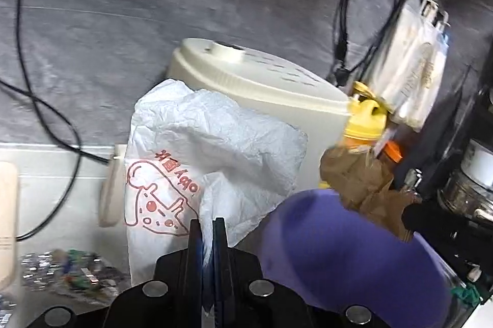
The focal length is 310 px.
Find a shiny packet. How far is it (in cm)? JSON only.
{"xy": [72, 274], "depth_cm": 28.3}
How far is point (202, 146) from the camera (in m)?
0.132
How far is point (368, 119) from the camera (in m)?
0.588
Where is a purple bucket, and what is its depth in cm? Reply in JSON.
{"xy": [347, 261], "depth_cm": 33.0}
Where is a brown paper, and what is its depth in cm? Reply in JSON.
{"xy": [362, 180], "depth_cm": 20.0}
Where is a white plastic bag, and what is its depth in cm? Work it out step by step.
Position in the image: (204, 154)
Edge pixels: (125, 173), (267, 214)
Apparent span = sqrt((267 - 125)**2 + (214 - 173)**2) = 148 px
True span ~ 6.6 cm
Distance from the camera = focal length * true span / apparent span = 310 * 6.6 / 148 = 13.8 cm
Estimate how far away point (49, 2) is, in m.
0.344
